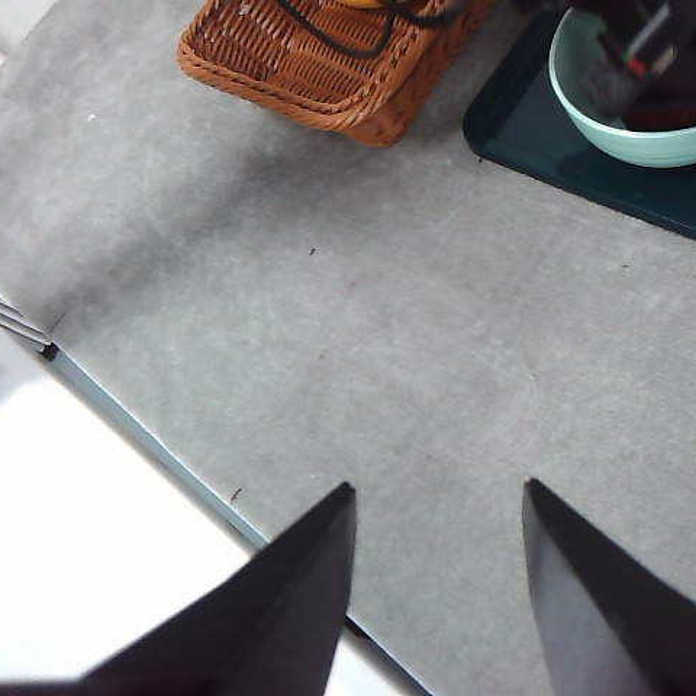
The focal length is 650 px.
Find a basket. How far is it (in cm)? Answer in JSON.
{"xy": [309, 65], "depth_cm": 48.3}
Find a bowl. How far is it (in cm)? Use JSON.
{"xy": [679, 138], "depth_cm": 29.7}
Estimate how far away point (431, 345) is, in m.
0.367
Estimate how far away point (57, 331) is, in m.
0.482
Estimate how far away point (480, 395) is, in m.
0.345
